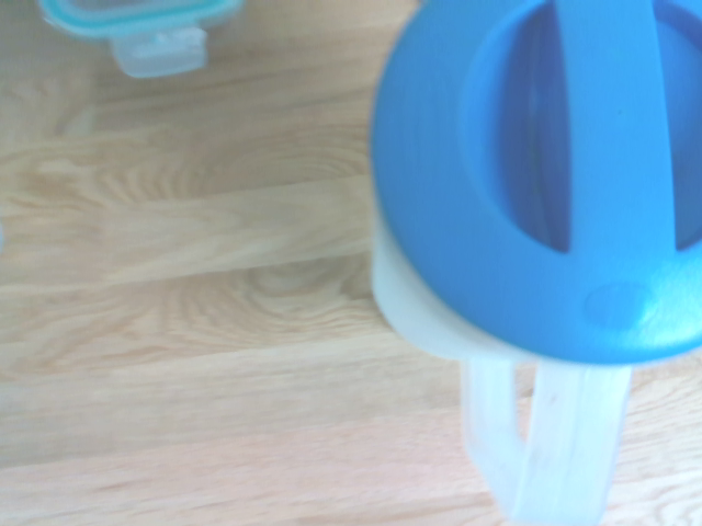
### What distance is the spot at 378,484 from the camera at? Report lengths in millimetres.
399

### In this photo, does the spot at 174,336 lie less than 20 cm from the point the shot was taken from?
no

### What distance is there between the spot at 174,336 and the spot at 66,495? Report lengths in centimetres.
11.0

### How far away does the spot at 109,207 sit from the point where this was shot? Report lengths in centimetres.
42.4

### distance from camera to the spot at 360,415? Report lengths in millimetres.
405

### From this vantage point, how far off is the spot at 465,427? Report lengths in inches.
15.9

